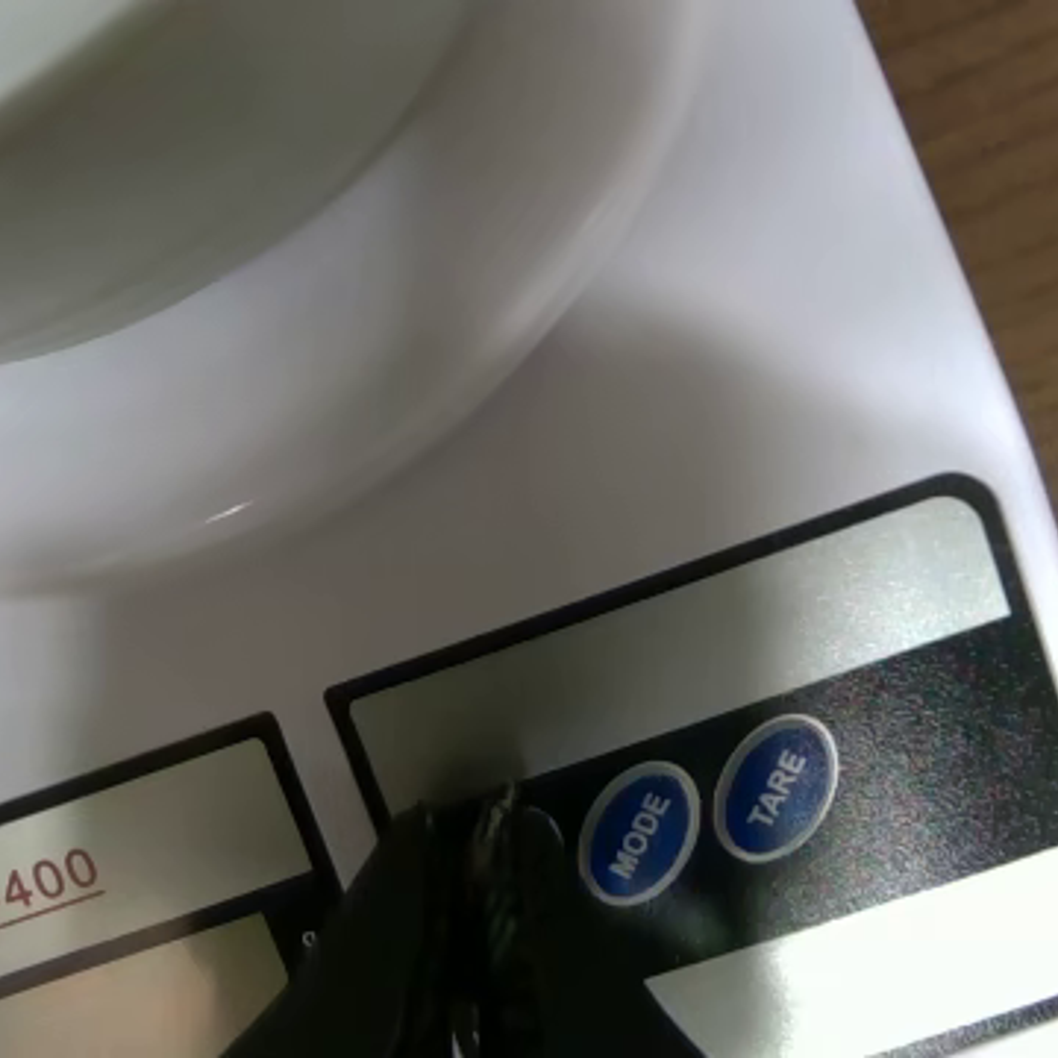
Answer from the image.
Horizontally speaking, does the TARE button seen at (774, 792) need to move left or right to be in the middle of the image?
left
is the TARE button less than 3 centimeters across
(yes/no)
yes
